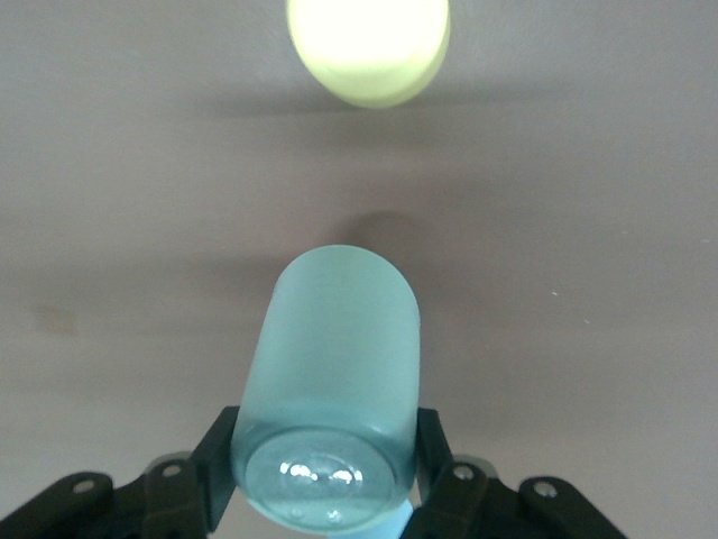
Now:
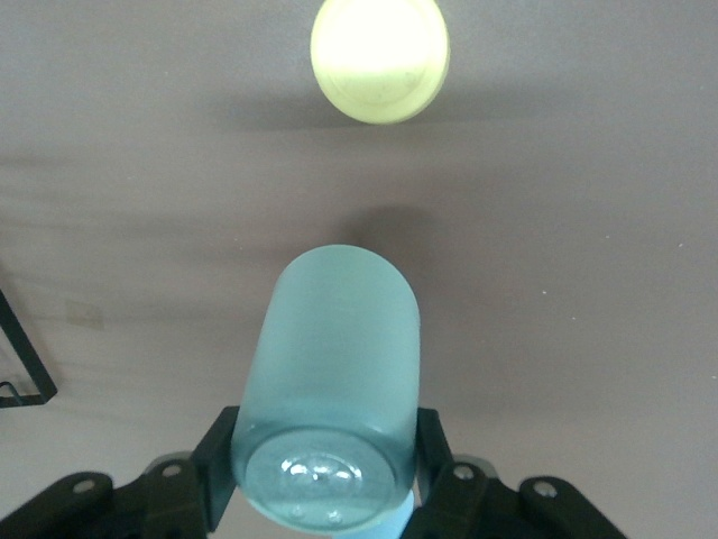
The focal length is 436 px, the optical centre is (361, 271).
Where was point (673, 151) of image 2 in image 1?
[696, 138]
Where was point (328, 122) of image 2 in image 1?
[318, 110]
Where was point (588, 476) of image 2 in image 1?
[599, 487]
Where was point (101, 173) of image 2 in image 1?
[72, 168]
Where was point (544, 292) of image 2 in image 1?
[554, 293]
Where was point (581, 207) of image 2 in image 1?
[594, 200]
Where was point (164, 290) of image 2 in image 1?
[144, 294]
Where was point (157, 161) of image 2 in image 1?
[132, 154]
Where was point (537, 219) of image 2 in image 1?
[547, 214]
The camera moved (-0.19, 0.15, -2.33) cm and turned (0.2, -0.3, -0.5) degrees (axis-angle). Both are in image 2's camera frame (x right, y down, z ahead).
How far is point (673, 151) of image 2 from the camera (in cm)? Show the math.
In image 1: (696, 138)
Lens distortion: small
With the camera's turn undone = (696, 138) rotated by (-0.2, 0.3, 0.5) degrees = (700, 142)
Shift in x = 700 − 673 = 27 px
Pixels from centre = 700 − 361 = 339 px
Depth = (focal length × move right − pixels from centre × move ahead) / shift = (436 × (-0.19) − 339 × (-2.33)) / 27 = (-82.84 − (-789.87)) / 27 = 707.03 / 27 = 26.2 cm
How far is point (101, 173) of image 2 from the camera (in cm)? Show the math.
In image 1: (72, 168)
Lens distortion: small
With the camera's turn undone = (72, 168) rotated by (-0.2, 0.3, 0.5) degrees = (76, 167)
Shift in x = 76 − 101 = -25 px
Pixels from centre = 76 − 361 = -285 px
Depth = (focal length × move right − pixels from centre × move ahead) / shift = (436 × (-0.19) − (-285) × (-2.33)) / (-25) = (-82.84 − 664.05) / (-25) = -746.89 / (-25) = 29.9 cm
